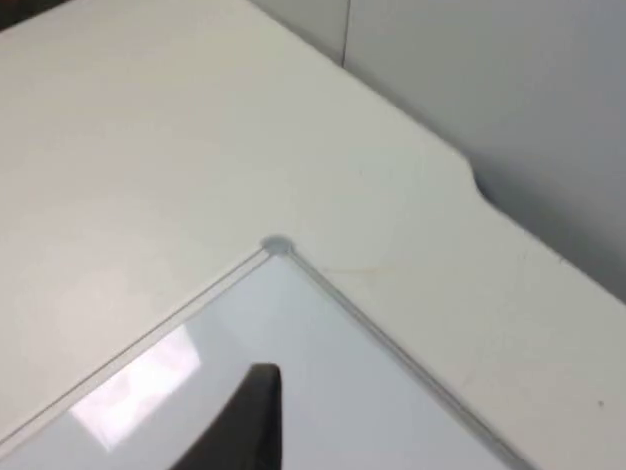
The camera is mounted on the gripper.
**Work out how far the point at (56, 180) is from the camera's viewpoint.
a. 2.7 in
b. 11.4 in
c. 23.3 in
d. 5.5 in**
c.

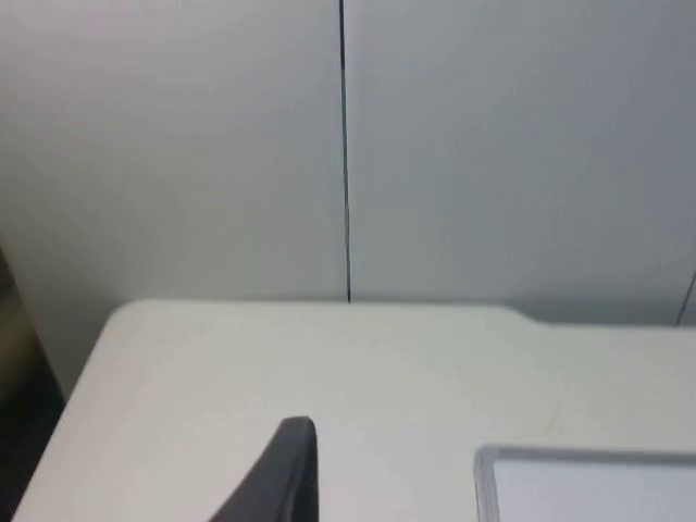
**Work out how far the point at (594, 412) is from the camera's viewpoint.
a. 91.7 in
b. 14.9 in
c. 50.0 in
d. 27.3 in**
d.

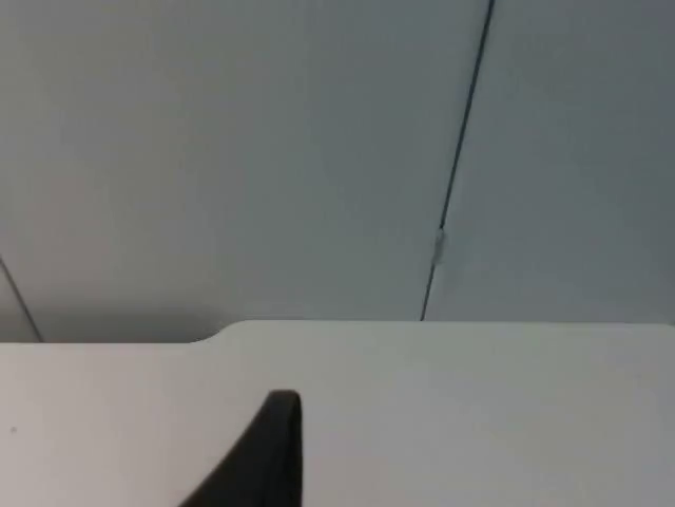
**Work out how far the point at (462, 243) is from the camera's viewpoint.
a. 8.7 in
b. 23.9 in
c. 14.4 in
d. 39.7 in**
b.

